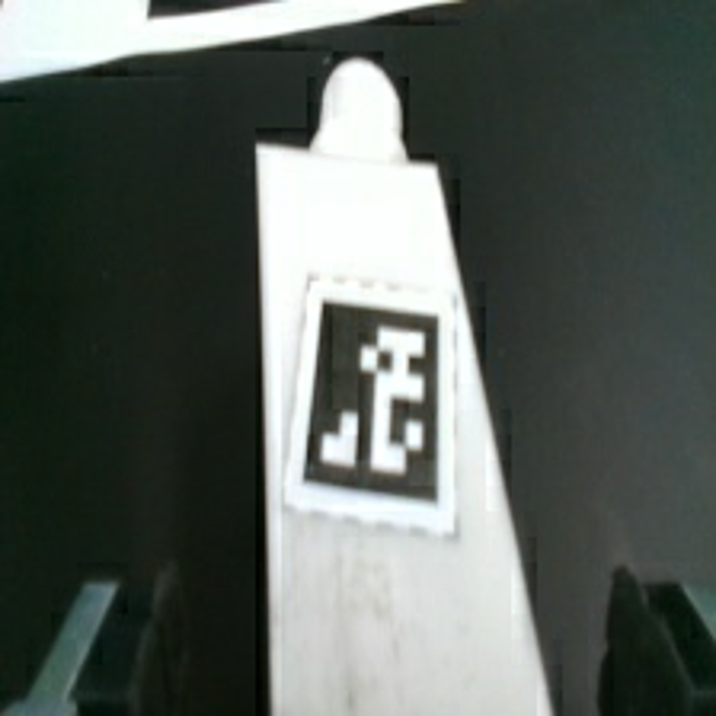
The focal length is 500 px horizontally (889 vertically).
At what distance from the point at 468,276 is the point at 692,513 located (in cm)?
5.9

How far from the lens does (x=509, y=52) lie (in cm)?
16.7

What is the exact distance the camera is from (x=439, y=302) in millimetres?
86

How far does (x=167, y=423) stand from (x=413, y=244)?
0.214ft

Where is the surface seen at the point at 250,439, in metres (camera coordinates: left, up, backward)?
(0.026, -0.011, -0.117)

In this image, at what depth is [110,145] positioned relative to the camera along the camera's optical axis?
0.153 meters

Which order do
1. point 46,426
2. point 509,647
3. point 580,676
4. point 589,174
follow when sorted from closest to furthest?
1. point 509,647
2. point 580,676
3. point 46,426
4. point 589,174

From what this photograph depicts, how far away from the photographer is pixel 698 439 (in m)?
0.117

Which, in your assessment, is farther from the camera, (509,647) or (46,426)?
(46,426)

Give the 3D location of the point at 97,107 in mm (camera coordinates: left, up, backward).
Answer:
(83, 43, -159)

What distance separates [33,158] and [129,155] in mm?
29

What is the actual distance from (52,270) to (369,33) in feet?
0.342

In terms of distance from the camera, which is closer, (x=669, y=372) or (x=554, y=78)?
(x=669, y=372)

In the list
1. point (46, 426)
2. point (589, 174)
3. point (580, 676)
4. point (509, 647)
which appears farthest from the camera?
point (589, 174)

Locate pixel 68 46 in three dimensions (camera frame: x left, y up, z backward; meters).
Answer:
(0.099, 0.058, -0.170)

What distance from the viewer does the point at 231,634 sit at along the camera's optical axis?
10.2 cm

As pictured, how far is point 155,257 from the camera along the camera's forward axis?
5.40 inches

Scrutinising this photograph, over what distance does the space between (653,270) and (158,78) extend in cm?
15.1

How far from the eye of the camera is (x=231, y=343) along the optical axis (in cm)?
12.7

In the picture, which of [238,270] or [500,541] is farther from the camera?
[238,270]

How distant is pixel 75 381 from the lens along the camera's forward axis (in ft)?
0.404

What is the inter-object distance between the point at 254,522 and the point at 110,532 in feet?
0.101

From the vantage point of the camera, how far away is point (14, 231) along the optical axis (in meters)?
0.140
